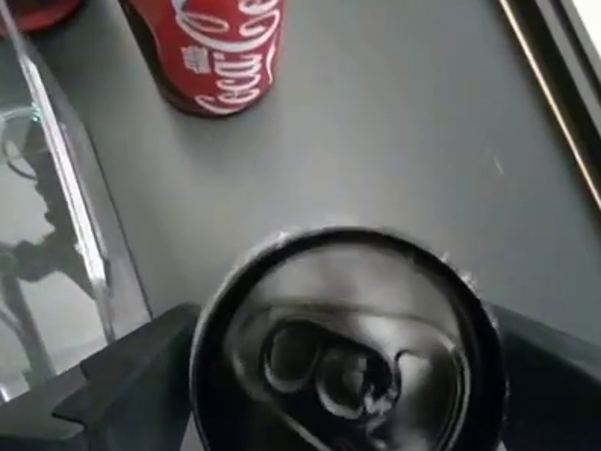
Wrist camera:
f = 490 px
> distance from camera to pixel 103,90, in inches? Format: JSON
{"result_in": 9.5}
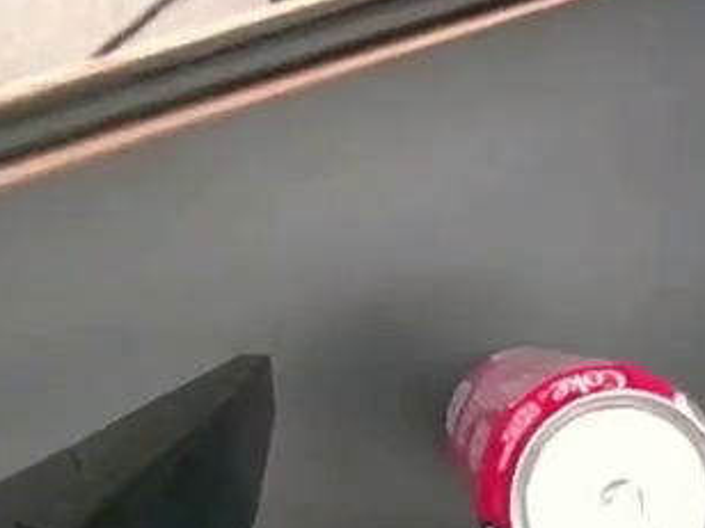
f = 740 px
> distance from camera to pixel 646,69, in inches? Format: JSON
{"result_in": 11.9}
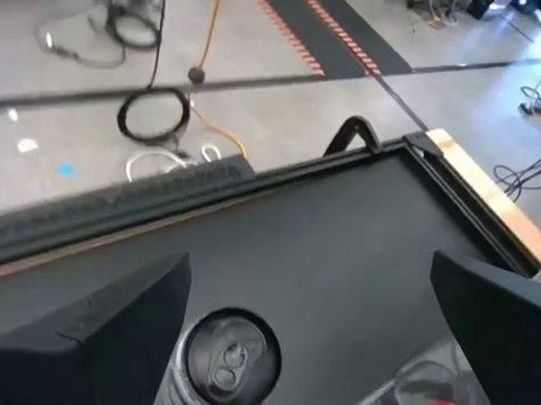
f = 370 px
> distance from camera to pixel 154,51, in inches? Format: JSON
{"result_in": 79.4}
